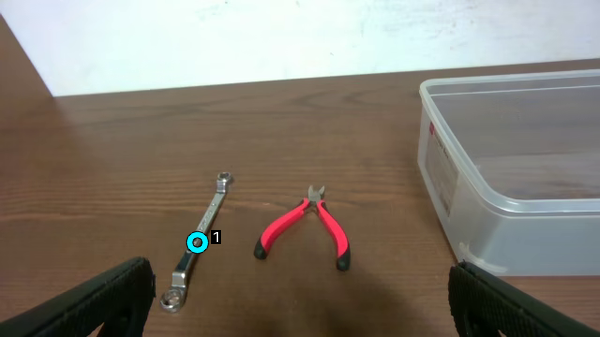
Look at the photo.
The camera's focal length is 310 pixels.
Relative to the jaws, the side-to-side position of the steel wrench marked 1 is 4.0 in to the left.
